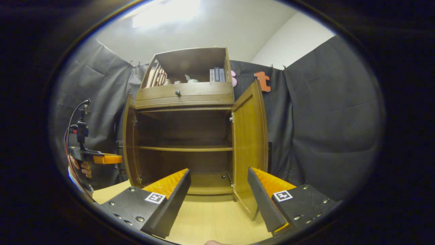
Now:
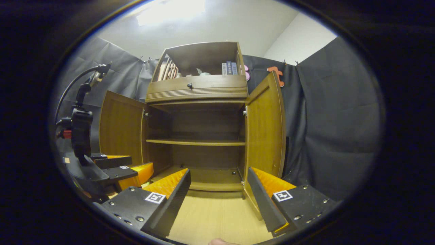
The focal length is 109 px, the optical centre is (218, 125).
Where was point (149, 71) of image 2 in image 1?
[138, 76]
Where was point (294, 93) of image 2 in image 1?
[280, 97]
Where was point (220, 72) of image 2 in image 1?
[208, 78]
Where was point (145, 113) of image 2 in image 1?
[135, 120]
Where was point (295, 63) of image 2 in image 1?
[283, 67]
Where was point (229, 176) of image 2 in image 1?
[219, 180]
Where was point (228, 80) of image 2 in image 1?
[215, 87]
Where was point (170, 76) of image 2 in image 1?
[159, 82]
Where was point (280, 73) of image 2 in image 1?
[267, 78]
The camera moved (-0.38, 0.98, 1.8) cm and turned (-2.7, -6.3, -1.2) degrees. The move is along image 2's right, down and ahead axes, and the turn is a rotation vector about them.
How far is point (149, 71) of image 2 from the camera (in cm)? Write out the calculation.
Match in image 1: (138, 76)
Lens distortion: too large to triangulate
Depth ≈ 90.7 cm
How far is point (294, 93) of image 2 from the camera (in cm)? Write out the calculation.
Match in image 1: (280, 97)
Lens distortion: too large to triangulate
Depth ≈ 91.4 cm
